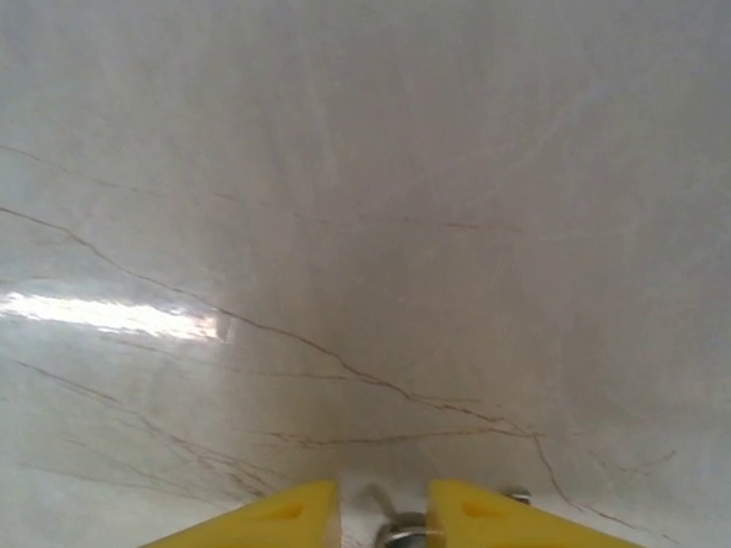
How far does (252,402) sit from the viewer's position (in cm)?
9.2

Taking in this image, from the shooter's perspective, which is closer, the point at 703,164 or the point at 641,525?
the point at 703,164

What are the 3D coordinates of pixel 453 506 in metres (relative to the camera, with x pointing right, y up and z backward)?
(0.012, -0.032, -0.078)

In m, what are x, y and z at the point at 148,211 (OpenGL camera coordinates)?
(-0.031, 0.009, -0.082)

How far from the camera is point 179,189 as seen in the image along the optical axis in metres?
0.08

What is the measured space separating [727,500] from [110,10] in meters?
0.12

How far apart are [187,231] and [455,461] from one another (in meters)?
0.06

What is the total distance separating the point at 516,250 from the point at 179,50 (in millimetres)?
53

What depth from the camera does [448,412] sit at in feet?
0.30

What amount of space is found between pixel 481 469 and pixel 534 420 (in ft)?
0.04

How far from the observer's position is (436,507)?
0.258ft

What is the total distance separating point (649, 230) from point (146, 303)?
0.245ft

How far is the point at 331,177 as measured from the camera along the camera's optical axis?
80 millimetres

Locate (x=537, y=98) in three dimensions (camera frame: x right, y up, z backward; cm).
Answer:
(2.3, 2.3, -7.6)

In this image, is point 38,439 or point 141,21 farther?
point 38,439

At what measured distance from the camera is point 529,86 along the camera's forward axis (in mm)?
76

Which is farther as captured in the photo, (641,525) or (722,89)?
(641,525)

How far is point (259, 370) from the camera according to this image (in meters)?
0.09

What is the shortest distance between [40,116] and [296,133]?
0.03m

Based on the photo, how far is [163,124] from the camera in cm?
7.8

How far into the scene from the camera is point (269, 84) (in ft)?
0.25
